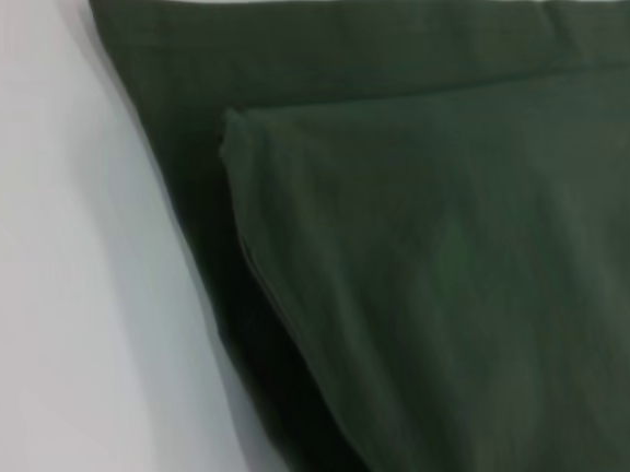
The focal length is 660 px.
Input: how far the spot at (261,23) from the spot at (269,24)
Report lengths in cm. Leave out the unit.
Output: 0.4
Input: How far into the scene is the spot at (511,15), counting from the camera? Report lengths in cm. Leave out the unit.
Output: 35.9
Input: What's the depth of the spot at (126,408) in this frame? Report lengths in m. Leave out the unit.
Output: 0.201
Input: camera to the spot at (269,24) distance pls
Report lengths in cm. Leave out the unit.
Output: 28.4
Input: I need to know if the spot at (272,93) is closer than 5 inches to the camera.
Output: No
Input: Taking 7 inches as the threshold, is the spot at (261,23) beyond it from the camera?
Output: Yes
